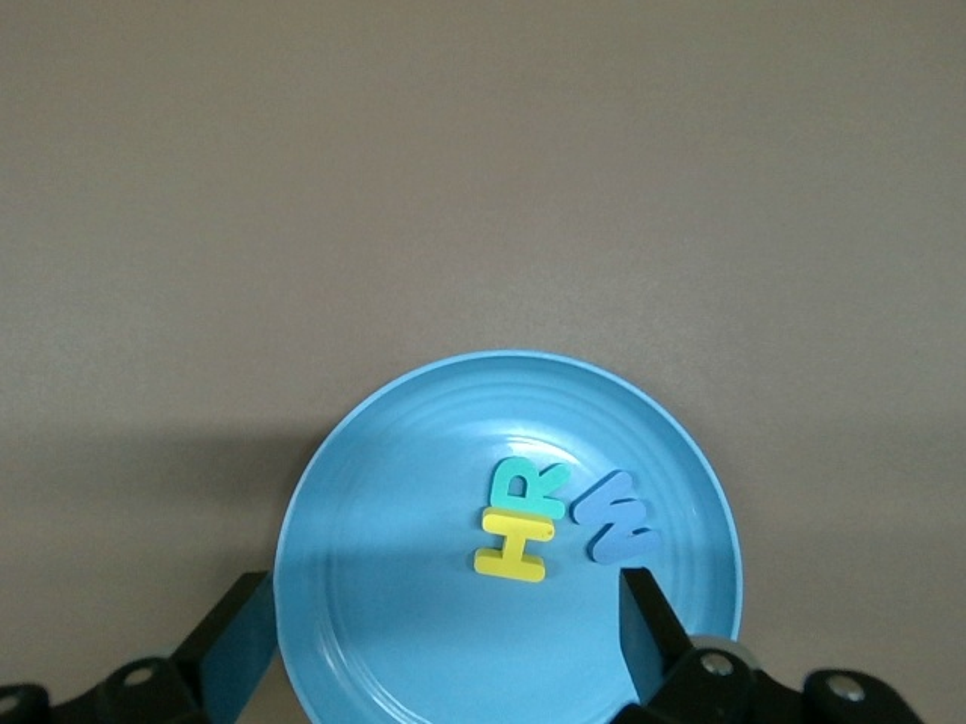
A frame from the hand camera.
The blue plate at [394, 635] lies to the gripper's left.
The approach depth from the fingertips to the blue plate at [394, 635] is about 8.5 centimetres.
